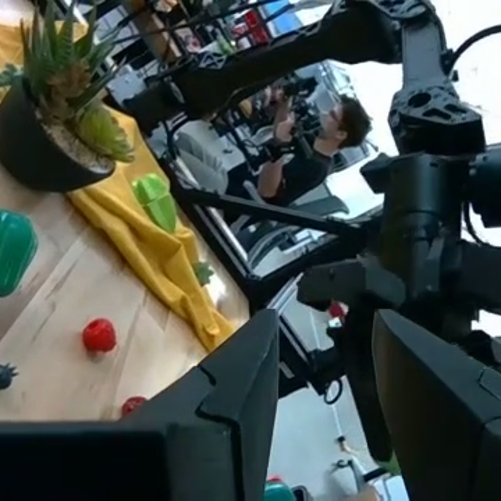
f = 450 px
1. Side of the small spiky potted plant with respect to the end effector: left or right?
Left
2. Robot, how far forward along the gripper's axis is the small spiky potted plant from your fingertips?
Approximately 26.7 centimeters
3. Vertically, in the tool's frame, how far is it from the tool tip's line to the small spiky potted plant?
1.6 centimeters up
